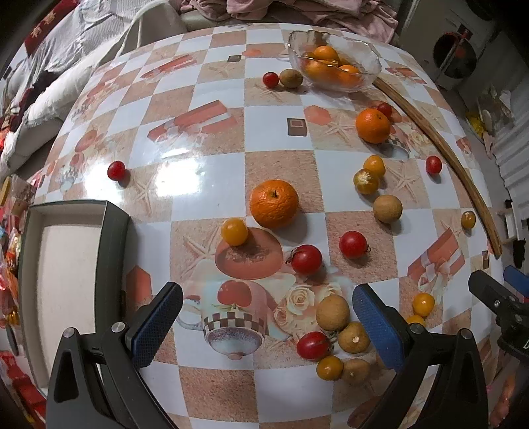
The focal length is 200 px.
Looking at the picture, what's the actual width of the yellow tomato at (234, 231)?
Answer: 2.0 cm
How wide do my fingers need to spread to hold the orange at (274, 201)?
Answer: 3.4 cm
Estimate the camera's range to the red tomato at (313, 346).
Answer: 12.3 cm
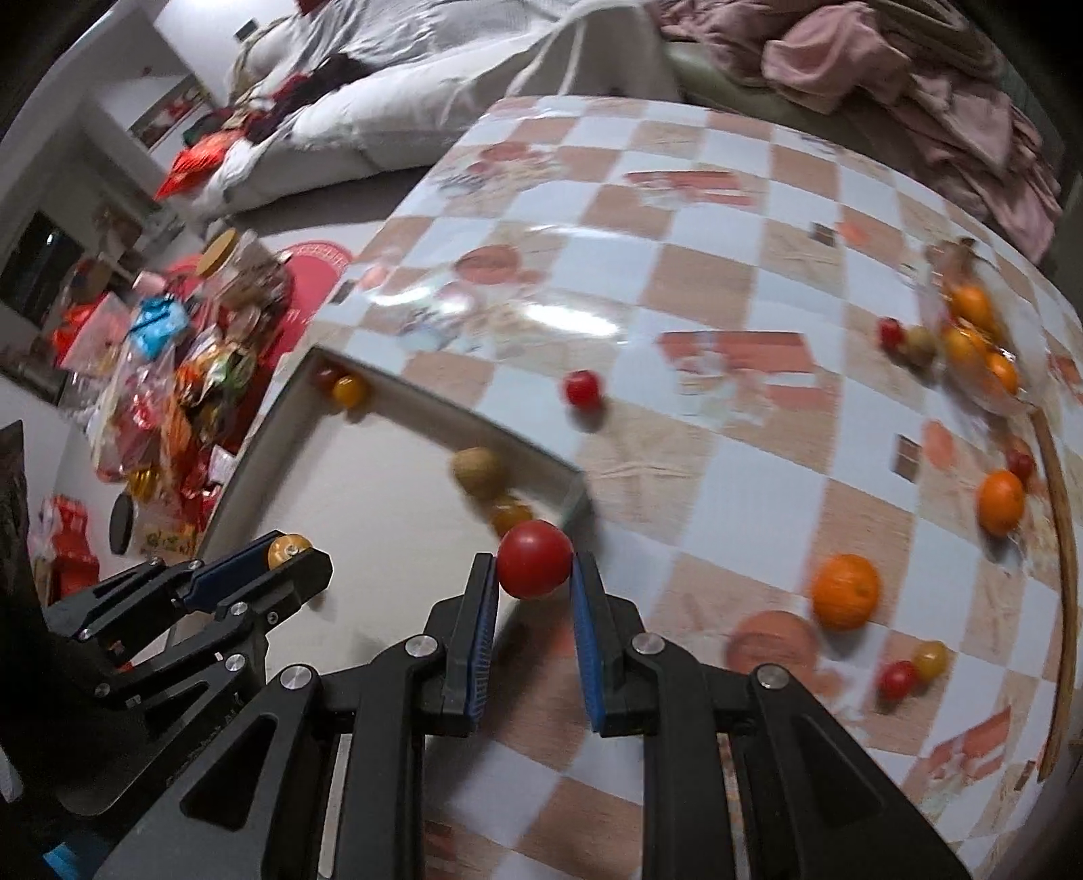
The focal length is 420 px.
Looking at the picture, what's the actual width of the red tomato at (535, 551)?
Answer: 2.1 cm
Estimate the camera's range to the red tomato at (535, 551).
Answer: 11.3 cm
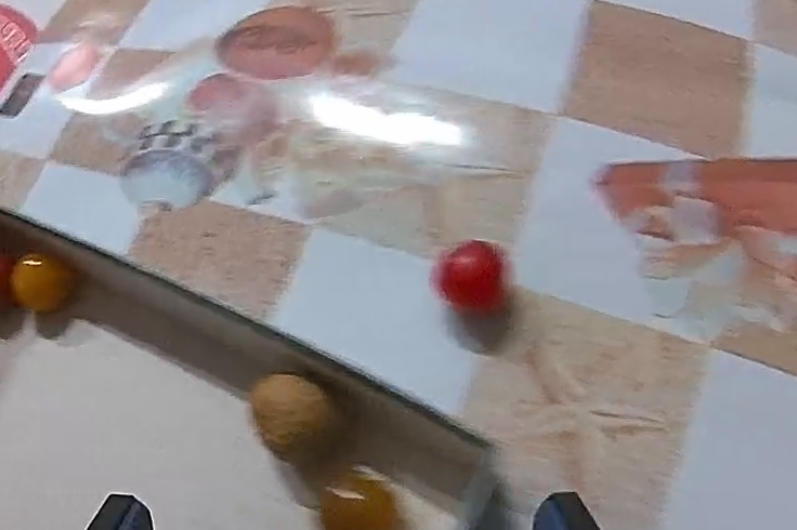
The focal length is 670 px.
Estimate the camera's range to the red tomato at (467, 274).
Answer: 18.1 cm
